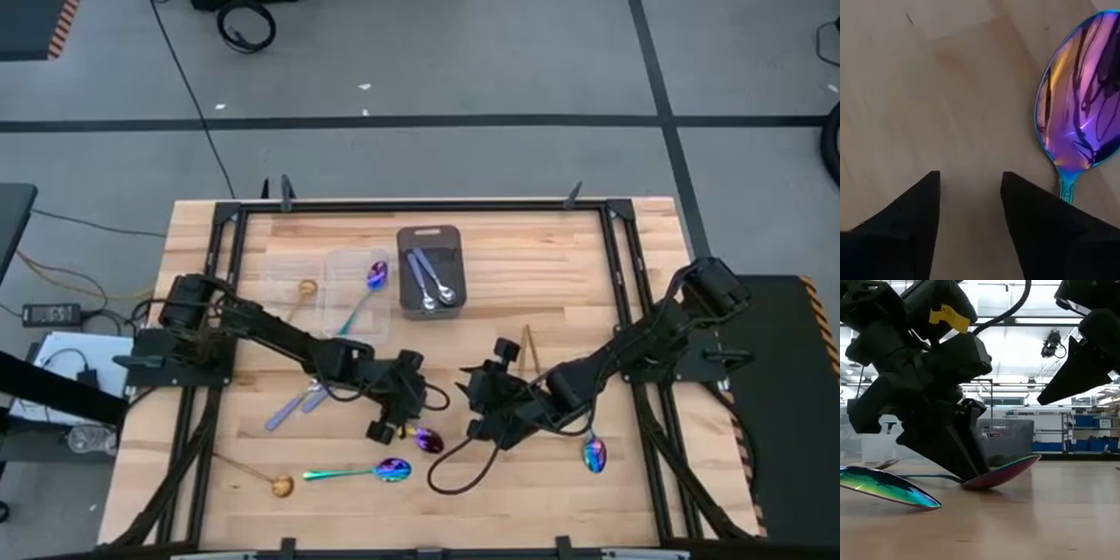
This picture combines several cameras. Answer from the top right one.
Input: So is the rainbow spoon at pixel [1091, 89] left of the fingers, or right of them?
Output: Right
